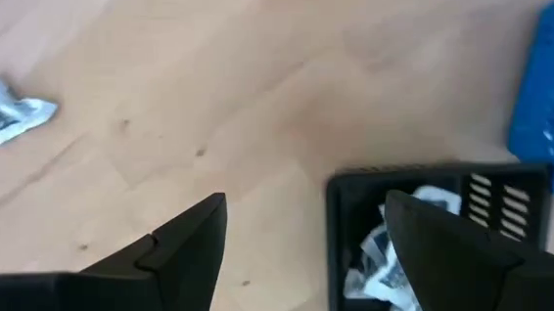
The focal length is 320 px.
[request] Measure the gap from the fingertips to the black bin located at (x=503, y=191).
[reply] 13.6 centimeters
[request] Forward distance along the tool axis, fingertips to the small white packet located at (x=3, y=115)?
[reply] 9.3 centimeters
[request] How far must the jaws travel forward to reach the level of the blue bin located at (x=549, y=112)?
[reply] 6.2 centimeters
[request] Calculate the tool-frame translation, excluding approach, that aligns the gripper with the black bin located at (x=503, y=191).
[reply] Right: 11.8 centimeters and down: 2.8 centimeters
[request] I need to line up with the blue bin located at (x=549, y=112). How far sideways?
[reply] Right: 13.1 centimeters
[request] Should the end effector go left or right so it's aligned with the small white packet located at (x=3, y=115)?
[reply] Left
